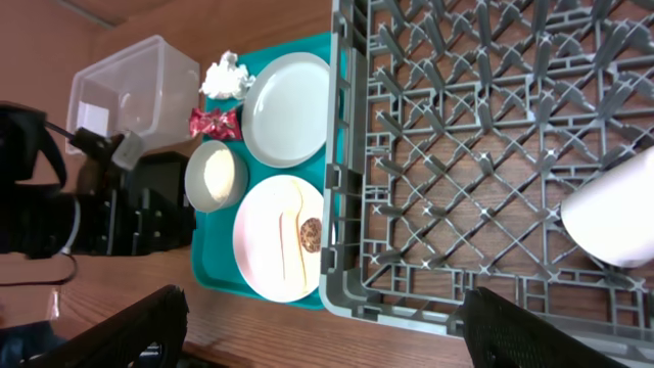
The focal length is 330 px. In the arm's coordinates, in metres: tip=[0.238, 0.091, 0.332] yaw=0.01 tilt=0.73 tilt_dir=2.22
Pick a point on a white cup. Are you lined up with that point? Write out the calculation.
White cup: pixel (613, 210)
Where the gripper would land if lowered straight down: (459, 247)
Offset right in the image ≈ 0.124 m
Offset up in the image ≈ 0.038 m
Image right, in the arm's axes = (cos(yaw), sin(yaw)) = (cos(0.01), sin(0.01)) = (1.000, 0.010)
Image up, in the arm's axes = (-sin(yaw), cos(yaw)) = (-0.010, 1.000)
Move = offset right · image right + offset up · image up = 0.124 · (1.000, 0.010) + 0.038 · (-0.010, 1.000) = (0.124, 0.039) m
New position = tip + move = (0.238, 0.091) + (0.124, 0.039) = (0.362, 0.130) m
Distance to move = √(0.124² + 0.039²) = 0.130 m
Lined up (within 0.02 m)? 0.130 ≥ 0.02, so no
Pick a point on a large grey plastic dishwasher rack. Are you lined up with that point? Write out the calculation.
Large grey plastic dishwasher rack: pixel (491, 123)
Where the gripper would land if lowered straight down: (459, 247)
Offset right in the image ≈ 0.041 m
Offset up in the image ≈ 0.142 m
Image right, in the arm's axes = (cos(yaw), sin(yaw)) = (cos(0.01), sin(0.01)) = (1.000, 0.010)
Image up, in the arm's axes = (-sin(yaw), cos(yaw)) = (-0.010, 1.000)
Move = offset right · image right + offset up · image up = 0.041 · (1.000, 0.010) + 0.142 · (-0.010, 1.000) = (0.040, 0.142) m
New position = tip + move = (0.238, 0.091) + (0.040, 0.142) = (0.278, 0.233) m
Distance to move = √(0.040² + 0.142²) = 0.148 m
Lined up (within 0.02 m)? 0.148 ≥ 0.02, so no
